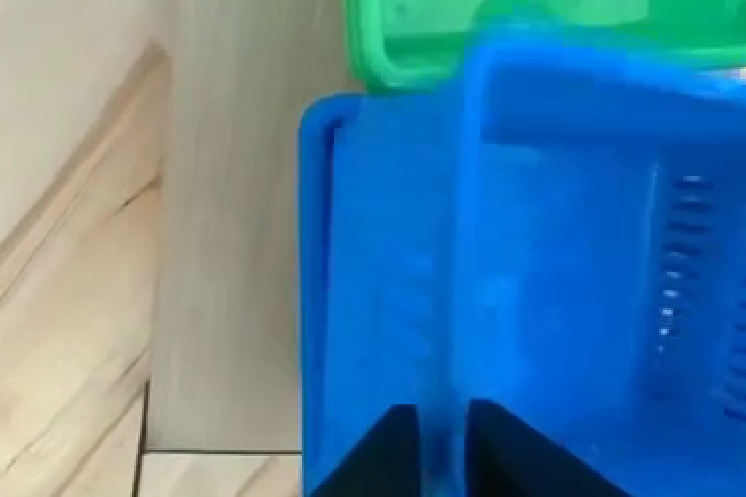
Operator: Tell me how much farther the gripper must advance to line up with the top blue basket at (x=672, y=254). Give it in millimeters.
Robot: 128 mm
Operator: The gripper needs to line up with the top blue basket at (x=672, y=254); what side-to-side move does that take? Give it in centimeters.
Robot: right 9.5 cm
